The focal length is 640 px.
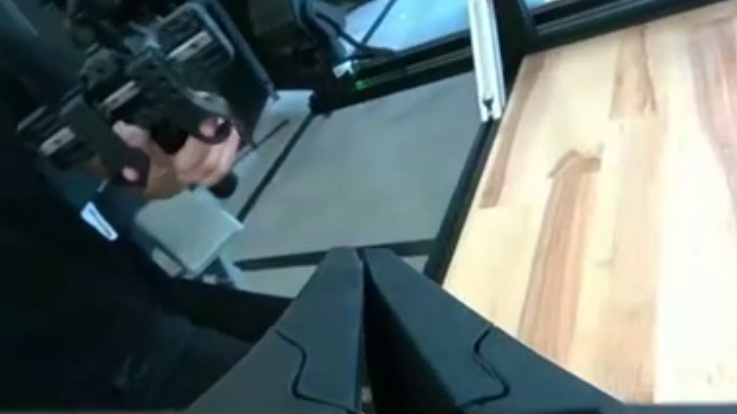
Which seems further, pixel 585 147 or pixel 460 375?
pixel 585 147

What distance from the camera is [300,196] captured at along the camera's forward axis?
273.8 cm

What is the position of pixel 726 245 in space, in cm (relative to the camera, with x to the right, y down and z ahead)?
(20.1, 2.1, 37.8)

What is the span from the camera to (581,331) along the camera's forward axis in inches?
14.91

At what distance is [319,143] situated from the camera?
307.4 cm

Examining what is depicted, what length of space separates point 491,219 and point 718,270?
0.164m

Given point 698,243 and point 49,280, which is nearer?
point 698,243

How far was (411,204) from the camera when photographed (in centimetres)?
226.5

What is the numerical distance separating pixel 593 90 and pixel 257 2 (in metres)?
0.393

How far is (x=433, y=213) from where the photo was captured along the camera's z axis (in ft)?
7.029

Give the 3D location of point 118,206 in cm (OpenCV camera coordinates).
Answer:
(-37.5, -0.1, 92.4)

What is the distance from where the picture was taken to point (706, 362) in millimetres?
330

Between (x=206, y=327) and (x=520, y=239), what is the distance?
0.593 metres

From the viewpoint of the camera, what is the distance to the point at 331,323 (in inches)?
3.03

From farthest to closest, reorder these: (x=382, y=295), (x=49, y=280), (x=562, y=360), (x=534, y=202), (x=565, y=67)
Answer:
(x=49, y=280) > (x=565, y=67) > (x=534, y=202) > (x=562, y=360) > (x=382, y=295)

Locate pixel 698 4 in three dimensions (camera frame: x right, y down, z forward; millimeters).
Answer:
(296, -183, 590)

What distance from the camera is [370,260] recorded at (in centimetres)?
10.1

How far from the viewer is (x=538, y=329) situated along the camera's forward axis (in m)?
0.394

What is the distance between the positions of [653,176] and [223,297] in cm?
67.5

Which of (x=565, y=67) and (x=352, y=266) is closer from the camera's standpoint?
(x=352, y=266)

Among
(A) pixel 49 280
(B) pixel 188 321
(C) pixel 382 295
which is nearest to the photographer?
(C) pixel 382 295

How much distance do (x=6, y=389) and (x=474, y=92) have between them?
1.977ft

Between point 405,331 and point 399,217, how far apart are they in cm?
215.4
